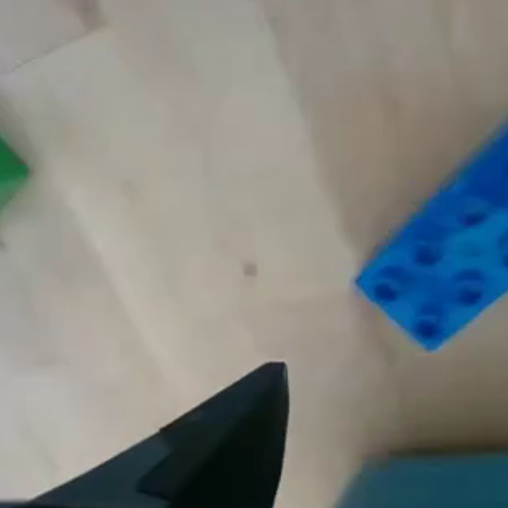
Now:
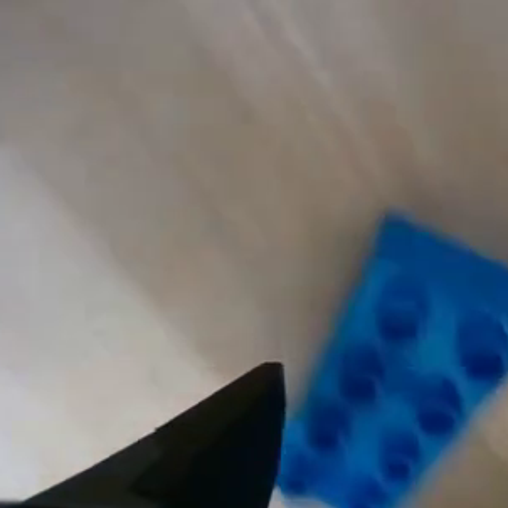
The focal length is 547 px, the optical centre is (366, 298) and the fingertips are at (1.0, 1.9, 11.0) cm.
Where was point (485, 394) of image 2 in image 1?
out of view
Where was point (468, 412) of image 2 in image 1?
out of view
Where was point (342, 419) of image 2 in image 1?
[441, 244]
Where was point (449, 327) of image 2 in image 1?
out of view
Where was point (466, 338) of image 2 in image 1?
out of view
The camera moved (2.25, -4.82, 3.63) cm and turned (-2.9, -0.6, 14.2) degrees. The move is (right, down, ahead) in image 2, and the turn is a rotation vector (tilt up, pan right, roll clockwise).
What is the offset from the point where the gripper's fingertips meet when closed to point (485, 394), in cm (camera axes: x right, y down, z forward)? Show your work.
Same point in image 1: out of view, so can't triangulate
Depth ≈ 9.7 cm
Right of the camera = (x - centre x) * depth / focal length = (485 - 366) * 9.7 / 547 = 2.1 cm
Down from the camera = (y - centre y) * depth / focal length = (394 - 298) * 9.7 / 547 = 1.7 cm
From the fingertips = (right, down, depth) - fingertips = (2.1, 1.7, 9.7) - (1.0, 1.9, 11.0) = (1.1, -0.2, -1.3) cm
Between the fingers? yes
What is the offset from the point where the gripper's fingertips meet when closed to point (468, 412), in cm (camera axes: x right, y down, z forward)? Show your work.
Same point in image 1: out of view, so can't triangulate
Depth ≈ 9.9 cm
Right of the camera = (x - centre x) * depth / focal length = (468 - 366) * 9.9 / 547 = 1.8 cm
Down from the camera = (y - centre y) * depth / focal length = (412 - 298) * 9.9 / 547 = 2.1 cm
From the fingertips = (right, down, depth) - fingertips = (1.8, 2.1, 9.9) - (1.0, 1.9, 11.0) = (0.8, 0.2, -1.1) cm
Between the fingers? yes
